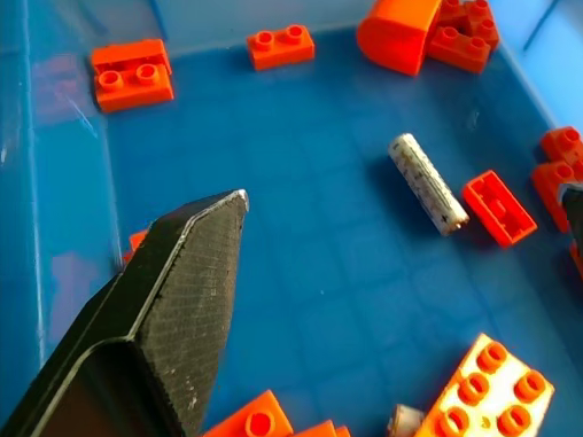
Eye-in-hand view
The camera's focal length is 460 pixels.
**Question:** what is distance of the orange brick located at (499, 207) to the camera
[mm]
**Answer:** Approximately 183 mm.

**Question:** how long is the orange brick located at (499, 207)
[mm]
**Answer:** Approximately 30 mm.

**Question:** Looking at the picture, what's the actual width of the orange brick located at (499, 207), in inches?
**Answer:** Approximately 0.7 in.

